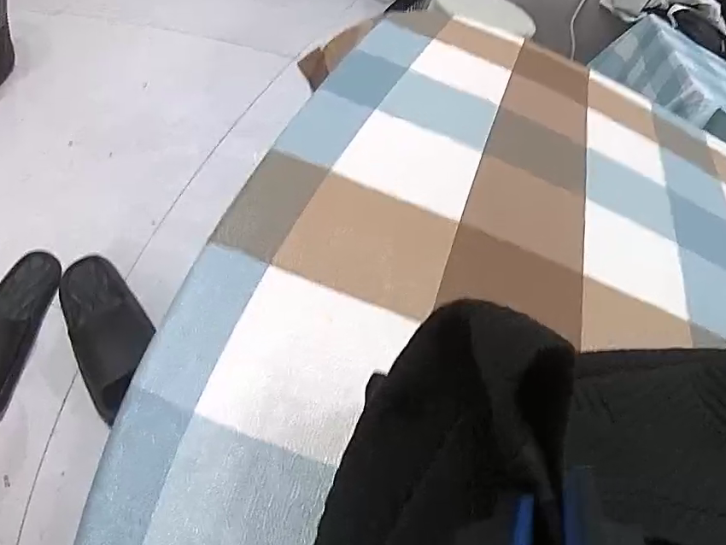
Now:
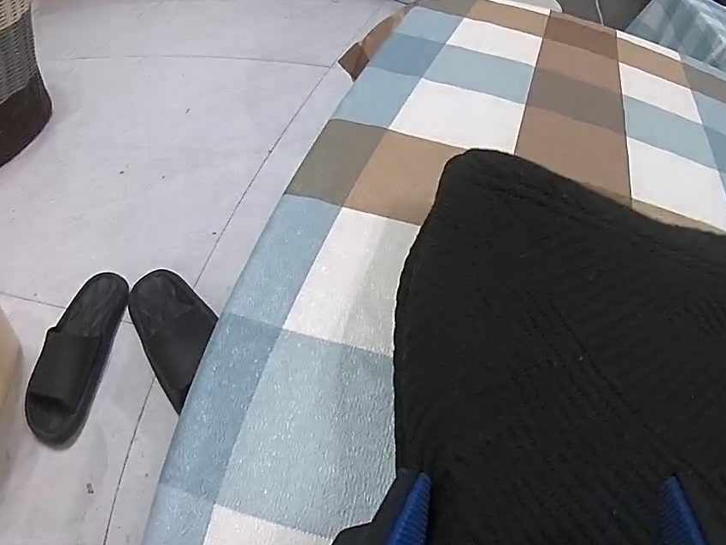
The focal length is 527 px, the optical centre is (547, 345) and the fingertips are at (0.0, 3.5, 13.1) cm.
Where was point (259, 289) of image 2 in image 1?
[173, 356]
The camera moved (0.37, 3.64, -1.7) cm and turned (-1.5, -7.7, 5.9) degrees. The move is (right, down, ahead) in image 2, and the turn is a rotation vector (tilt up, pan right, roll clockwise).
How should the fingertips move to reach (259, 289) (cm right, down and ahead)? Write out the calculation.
In image 1: (173, 356)
Lens distortion: too large to triangulate
Depth: about 18.9 cm
Right of the camera: about -11.6 cm
Down from the camera: about -2.3 cm
Offset = (right, down, depth) - fingertips = (-11.6, -2.3, 18.9) - (0.0, 3.5, 13.1) = (-11.6, -5.8, 5.8) cm
Between the fingers? no
